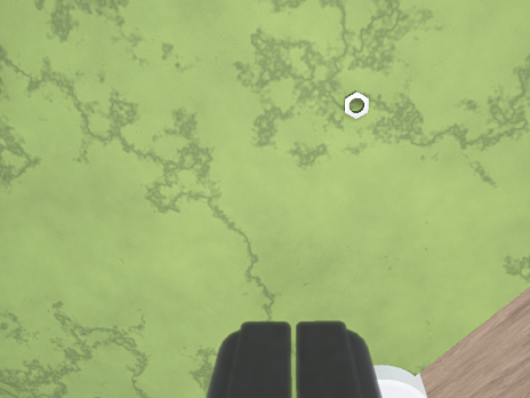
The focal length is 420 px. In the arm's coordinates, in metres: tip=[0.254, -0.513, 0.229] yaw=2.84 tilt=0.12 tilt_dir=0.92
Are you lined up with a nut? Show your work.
Nut: pixel (361, 110)
Spot straight below the gripper: (304, 116)
Gap right in the image: about 0.040 m
Gap up in the image: about 0.005 m
Image right, in the arm's axes = (cos(yaw), sin(yaw)) = (cos(2.84), sin(2.84)) = (-0.955, 0.297)
Image up, in the arm's axes = (-sin(yaw), cos(yaw)) = (-0.297, -0.955)
Move = gap right * image right + gap up * image up = 0.040 * (-0.955, 0.297) + 0.005 * (-0.297, -0.955) = (-0.040, 0.007) m
New position = tip + move = (0.254, -0.513) + (-0.040, 0.007) = (0.214, -0.506) m
Length of the move = sqrt((-0.040)^2 + 0.007^2) = 0.041 m
Lined up (within 0.02 m)? 0.041 >= 0.02, so no
